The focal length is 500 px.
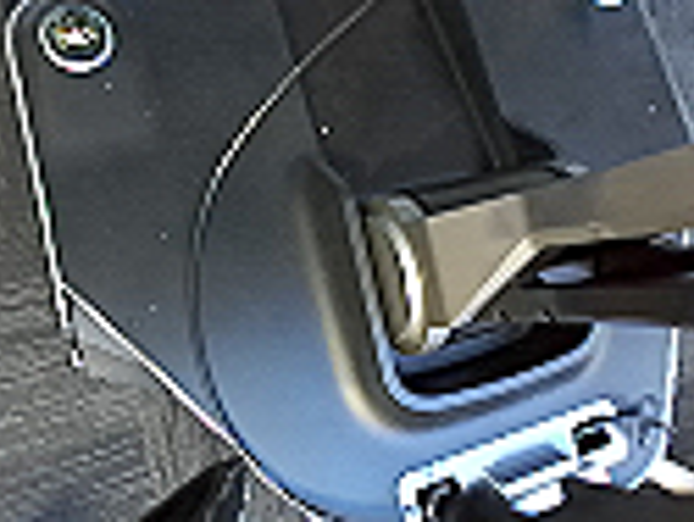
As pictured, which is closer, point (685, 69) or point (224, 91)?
point (224, 91)

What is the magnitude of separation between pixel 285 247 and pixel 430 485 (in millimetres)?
226

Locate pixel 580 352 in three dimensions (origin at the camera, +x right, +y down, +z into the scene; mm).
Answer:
(198, 79, 441)

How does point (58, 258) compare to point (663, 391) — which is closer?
point (58, 258)

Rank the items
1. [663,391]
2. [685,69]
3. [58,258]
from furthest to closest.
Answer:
[685,69]
[663,391]
[58,258]

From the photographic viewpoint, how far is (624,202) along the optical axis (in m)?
0.215

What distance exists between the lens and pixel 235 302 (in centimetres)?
38.4

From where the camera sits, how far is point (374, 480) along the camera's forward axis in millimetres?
393

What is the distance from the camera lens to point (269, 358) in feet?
1.260

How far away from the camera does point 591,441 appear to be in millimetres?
462

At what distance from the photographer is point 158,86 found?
0.398 meters

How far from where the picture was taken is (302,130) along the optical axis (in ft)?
1.414

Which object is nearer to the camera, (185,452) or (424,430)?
(424,430)

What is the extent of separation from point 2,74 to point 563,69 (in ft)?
2.178

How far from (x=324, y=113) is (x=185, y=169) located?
0.151 metres

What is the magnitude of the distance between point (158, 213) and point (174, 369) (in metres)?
0.121

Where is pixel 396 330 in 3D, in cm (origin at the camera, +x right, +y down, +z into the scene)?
(3.7, 5.3, 38.2)

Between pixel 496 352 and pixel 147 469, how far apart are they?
0.471 metres

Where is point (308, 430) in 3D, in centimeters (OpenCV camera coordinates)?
(-3.1, 13.2, 38.3)

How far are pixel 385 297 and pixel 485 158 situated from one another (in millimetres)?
214

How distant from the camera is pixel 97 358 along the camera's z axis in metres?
0.405

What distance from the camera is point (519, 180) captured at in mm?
405

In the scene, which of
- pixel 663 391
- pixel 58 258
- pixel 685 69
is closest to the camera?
pixel 58 258
